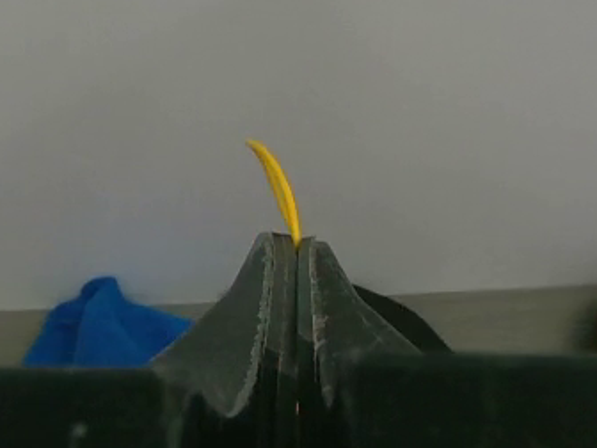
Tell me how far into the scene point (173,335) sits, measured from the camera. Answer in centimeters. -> 62.7 cm from the camera.
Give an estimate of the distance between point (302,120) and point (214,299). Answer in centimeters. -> Estimated: 23.9 cm.
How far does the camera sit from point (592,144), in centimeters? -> I'd estimate 64.7 cm.
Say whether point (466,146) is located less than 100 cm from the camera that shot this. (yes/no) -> yes
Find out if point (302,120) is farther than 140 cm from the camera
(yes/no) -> no
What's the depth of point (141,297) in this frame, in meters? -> Depth: 0.686 m.
